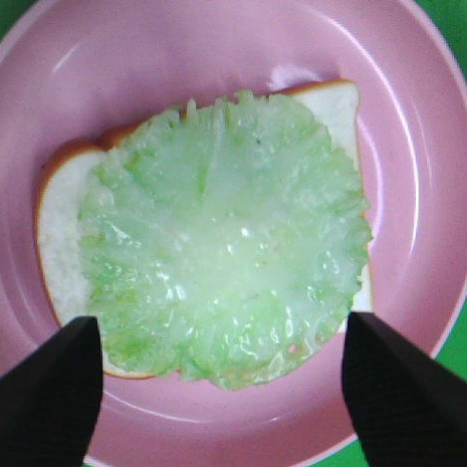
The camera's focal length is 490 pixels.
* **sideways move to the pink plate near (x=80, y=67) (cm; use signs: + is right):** -5
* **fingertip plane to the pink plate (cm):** 8
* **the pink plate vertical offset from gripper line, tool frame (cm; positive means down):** -6
